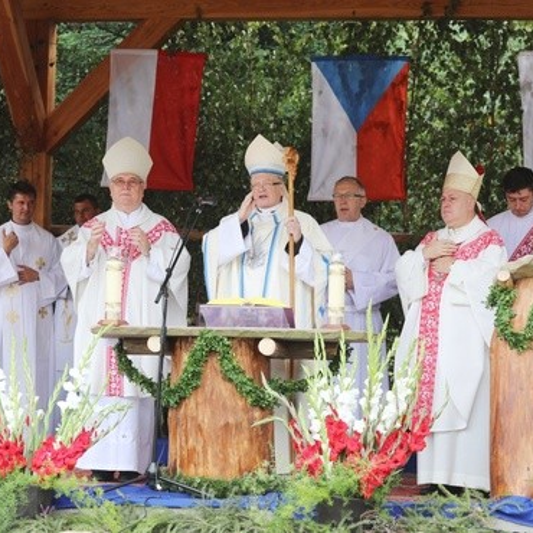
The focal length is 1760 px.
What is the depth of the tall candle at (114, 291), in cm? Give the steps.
Opposite edges: (114, 257), (112, 323)
True size ~ 35.9 cm
Size in the image = sqrt((114 - 112)**2 + (323 - 257)**2) = 66 px
Depth = focal length * true size / size in the image = 1760 * 35.9 / 66 = 957.3 cm
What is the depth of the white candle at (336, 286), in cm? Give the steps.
Opposite edges: (337, 252), (334, 327)
True size ~ 40.0 cm
Size in the image = sqrt((337 - 334)**2 + (327 - 252)**2) = 75 px
Depth = focal length * true size / size in the image = 1760 * 40.0 / 75 = 938.7 cm
